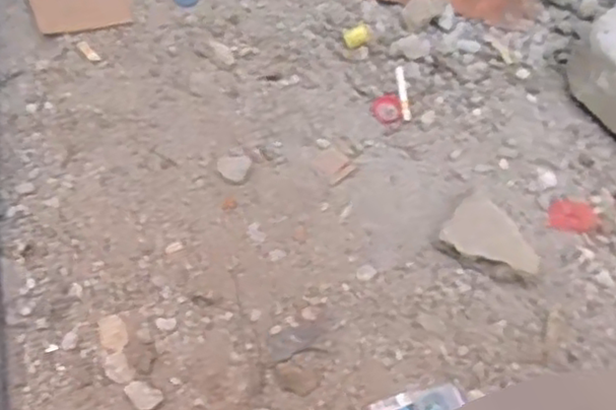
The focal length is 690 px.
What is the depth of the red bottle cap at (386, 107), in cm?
76.5
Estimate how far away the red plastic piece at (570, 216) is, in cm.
69.7
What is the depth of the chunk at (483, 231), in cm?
66.1
